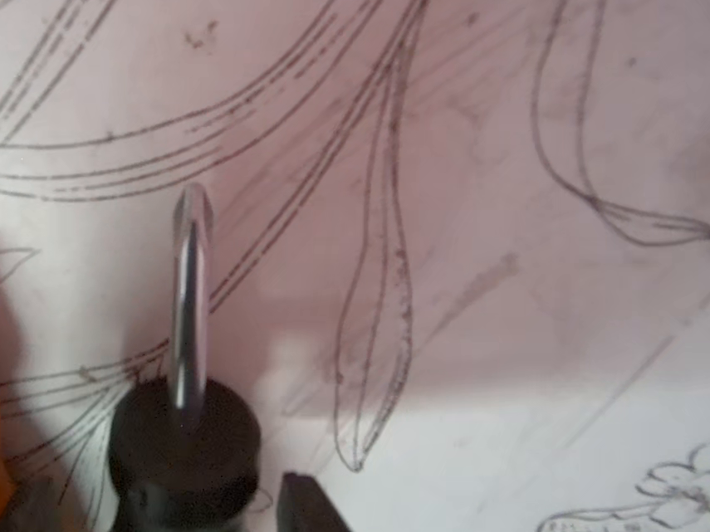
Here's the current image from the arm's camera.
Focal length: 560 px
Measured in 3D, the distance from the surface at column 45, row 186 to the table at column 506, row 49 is 0.070 metres.
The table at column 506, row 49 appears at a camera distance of 0.085 metres.
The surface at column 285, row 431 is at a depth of 0.115 metres.
